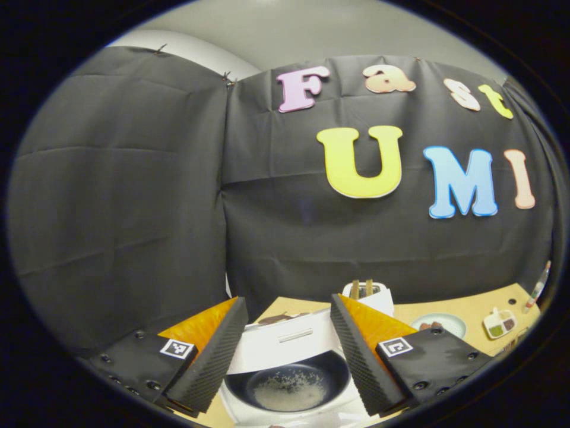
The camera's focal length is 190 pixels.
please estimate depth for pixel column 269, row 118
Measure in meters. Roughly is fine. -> Approx. 0.90 m
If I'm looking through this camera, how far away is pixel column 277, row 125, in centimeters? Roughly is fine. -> Approx. 87 cm
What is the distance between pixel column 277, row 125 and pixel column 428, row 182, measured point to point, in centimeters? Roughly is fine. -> Approx. 75 cm
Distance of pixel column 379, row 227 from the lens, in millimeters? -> Approx. 656 mm
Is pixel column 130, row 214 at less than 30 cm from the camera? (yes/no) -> No
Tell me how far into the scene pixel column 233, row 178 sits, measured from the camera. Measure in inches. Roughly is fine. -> Approx. 38 in
